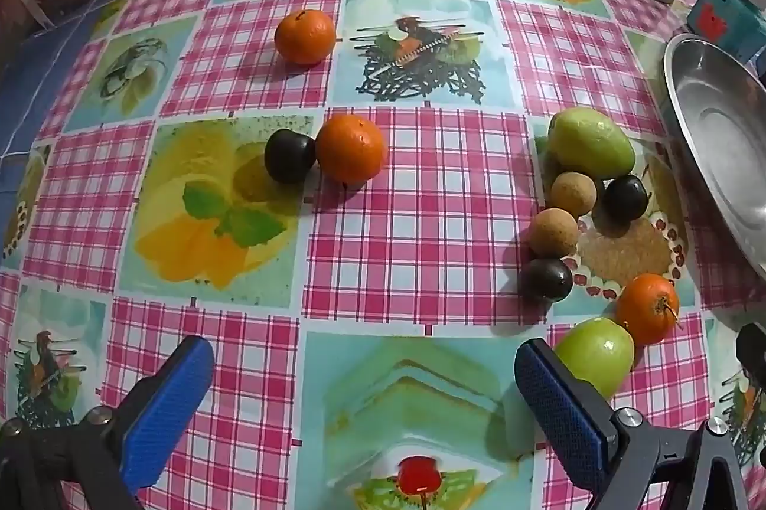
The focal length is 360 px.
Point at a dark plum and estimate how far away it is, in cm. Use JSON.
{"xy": [289, 156], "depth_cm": 18.1}
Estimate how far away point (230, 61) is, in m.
0.23
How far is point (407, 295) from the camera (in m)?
0.17
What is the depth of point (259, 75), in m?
0.23
